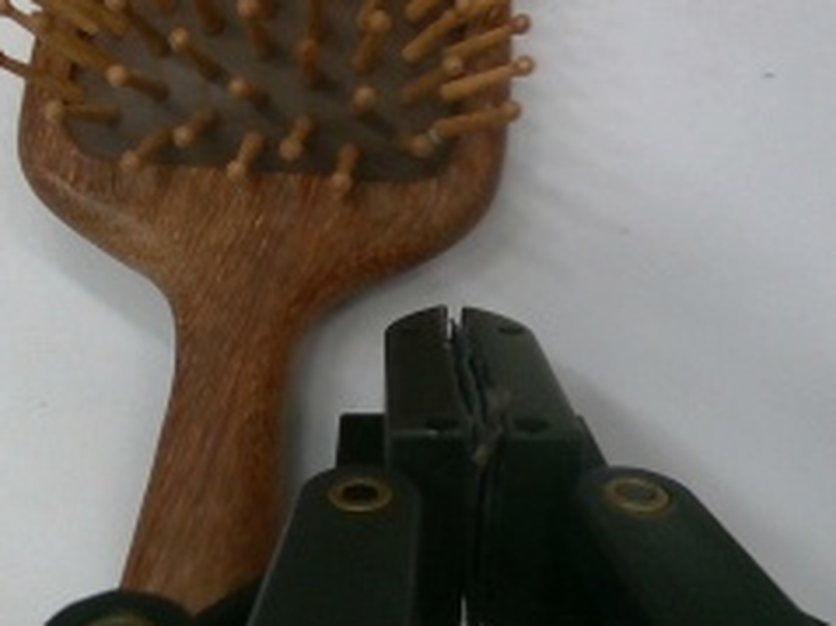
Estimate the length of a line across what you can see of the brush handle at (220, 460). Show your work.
Actual size ≈ 1.7 cm
Edges: (158, 447), (278, 473)
Apparent size = sqrt((278 - 158)^2 + (473 - 447)^2) = 123 px
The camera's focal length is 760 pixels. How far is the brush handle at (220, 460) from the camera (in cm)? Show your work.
Depth = focal length * actual size / apparent size = 760 * 1.7 / 123 = 10.5 cm
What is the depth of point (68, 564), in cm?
11.7
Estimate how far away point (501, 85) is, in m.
0.126
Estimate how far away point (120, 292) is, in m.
0.131
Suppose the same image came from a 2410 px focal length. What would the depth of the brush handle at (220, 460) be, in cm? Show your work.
Depth = focal length * actual size / apparent size = 2410 * 1.7 / 123 = 33.3 cm
